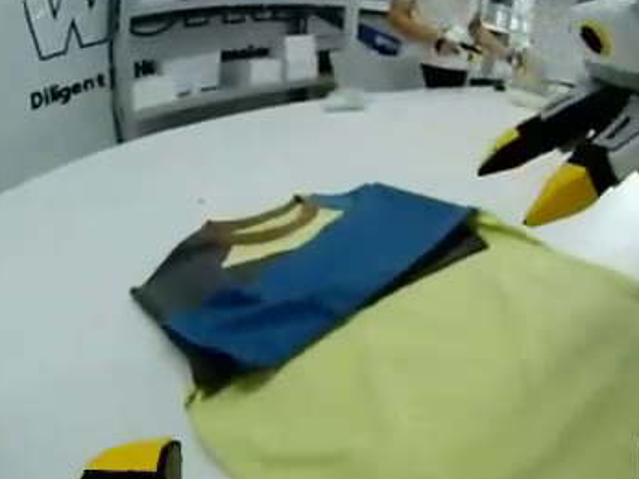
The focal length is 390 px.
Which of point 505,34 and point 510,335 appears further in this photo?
point 505,34

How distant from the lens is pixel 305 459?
187 millimetres

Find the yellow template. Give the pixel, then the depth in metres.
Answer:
(455, 418), 0.199 metres

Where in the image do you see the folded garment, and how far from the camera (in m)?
(301, 272), 0.339 m

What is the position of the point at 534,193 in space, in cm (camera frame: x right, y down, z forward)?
(30.4, -7.1, 50.0)

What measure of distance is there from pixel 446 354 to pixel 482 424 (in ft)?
0.204

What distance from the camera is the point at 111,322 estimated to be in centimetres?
30.2

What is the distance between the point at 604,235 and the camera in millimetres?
380

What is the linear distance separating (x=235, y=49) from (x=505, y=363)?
2911mm

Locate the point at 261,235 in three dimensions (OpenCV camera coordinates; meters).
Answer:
(-0.060, -0.004, 0.402)

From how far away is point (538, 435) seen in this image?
0.177 m

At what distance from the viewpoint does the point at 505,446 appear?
17.6 cm

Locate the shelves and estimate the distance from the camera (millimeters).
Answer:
(226,4), 1879 millimeters

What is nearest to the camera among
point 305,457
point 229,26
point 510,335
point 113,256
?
point 305,457

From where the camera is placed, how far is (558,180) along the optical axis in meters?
0.198

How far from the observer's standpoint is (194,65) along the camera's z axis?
2176 millimetres

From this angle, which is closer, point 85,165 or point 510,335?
point 510,335

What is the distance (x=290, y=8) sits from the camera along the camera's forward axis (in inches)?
106.86

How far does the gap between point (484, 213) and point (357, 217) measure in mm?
140

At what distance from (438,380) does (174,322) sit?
191 millimetres
